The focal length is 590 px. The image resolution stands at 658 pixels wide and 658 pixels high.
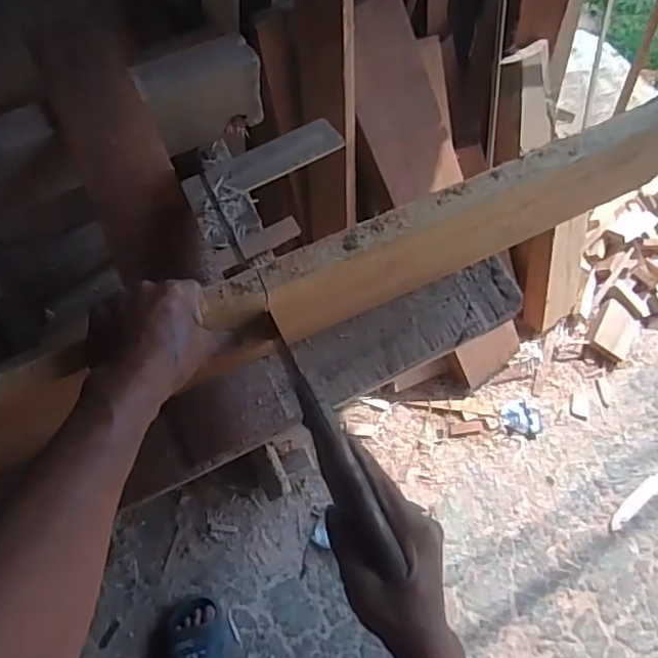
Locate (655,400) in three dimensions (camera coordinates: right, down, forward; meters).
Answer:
(0.735, 0.160, 1.436)

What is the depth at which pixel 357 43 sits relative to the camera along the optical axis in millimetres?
884

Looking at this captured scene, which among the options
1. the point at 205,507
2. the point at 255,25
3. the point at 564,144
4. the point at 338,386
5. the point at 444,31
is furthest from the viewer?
the point at 205,507

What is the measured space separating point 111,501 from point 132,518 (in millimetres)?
940

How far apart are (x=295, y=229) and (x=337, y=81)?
0.846 feet

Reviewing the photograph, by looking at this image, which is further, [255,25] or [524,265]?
[524,265]

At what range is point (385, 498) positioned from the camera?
1.471 ft

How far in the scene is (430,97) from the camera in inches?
40.17

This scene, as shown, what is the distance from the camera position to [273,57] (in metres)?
0.93

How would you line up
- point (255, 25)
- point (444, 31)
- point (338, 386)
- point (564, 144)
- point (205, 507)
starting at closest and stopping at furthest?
point (564, 144) < point (338, 386) < point (255, 25) < point (444, 31) < point (205, 507)

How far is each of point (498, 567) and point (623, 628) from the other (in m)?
0.26

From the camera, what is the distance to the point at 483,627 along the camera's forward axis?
1.25 meters

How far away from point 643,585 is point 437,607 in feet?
3.60

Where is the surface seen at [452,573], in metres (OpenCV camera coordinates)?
(0.248, 0.505, 1.279)

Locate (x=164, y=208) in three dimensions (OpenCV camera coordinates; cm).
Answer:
(-19.7, -14.3, 68.0)

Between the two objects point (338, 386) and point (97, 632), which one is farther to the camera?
point (97, 632)

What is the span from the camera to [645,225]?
1.52m

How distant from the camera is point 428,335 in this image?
692 mm

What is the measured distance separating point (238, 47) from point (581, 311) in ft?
3.30

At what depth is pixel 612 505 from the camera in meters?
1.35

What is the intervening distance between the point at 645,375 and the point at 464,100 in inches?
29.85

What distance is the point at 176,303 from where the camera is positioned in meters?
0.47

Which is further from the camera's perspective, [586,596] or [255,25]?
[586,596]
